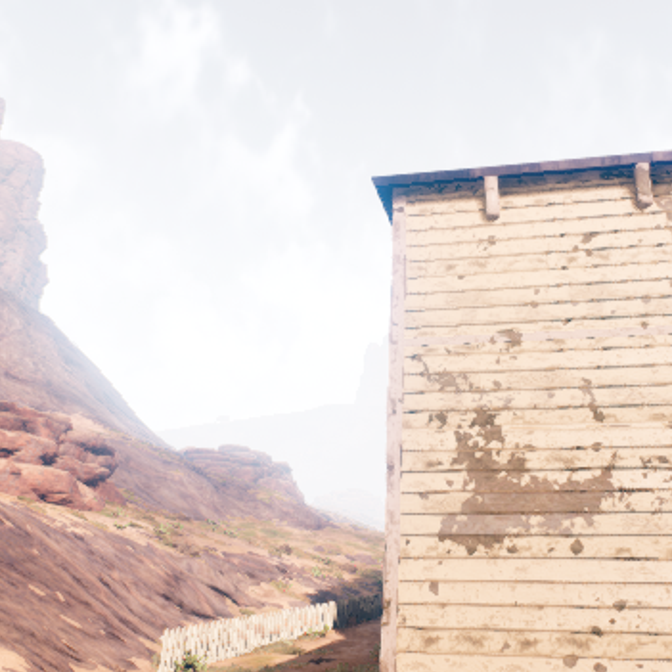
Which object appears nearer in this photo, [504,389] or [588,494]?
[588,494]

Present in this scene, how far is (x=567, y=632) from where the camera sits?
18.4ft

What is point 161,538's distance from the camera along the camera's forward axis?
29987 millimetres

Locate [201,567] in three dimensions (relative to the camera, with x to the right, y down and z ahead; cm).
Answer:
(-544, 985, 2760)

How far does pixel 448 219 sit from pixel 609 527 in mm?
3952

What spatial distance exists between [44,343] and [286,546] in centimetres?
4797

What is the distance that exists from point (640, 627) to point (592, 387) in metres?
2.31

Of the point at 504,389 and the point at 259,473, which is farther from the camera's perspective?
the point at 259,473

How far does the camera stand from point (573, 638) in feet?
18.3

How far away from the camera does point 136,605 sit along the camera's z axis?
20.4 m

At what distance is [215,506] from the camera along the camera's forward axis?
54.3 metres

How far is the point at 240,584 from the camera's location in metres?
29.1

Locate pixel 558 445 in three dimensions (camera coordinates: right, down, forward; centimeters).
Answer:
(235, 114, 617)

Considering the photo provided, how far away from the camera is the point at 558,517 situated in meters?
5.96

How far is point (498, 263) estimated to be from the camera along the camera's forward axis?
23.1 feet

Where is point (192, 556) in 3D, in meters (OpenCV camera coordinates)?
(-6.01, 9.62, 28.43)

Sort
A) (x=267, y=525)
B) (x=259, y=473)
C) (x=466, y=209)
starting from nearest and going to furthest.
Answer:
1. (x=466, y=209)
2. (x=267, y=525)
3. (x=259, y=473)

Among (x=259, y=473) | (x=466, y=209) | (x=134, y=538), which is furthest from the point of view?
(x=259, y=473)

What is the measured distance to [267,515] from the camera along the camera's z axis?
5777cm

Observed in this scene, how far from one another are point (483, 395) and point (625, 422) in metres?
1.51

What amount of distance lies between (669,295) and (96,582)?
61.0ft

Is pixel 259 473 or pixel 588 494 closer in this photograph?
pixel 588 494

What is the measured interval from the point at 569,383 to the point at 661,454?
45.3 inches
